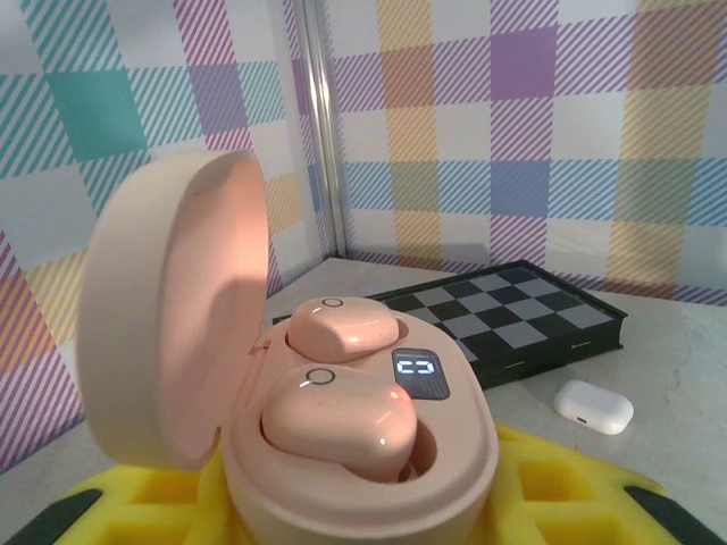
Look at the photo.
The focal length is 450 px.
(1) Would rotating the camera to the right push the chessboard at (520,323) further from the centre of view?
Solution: no
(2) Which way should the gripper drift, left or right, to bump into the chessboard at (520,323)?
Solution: right
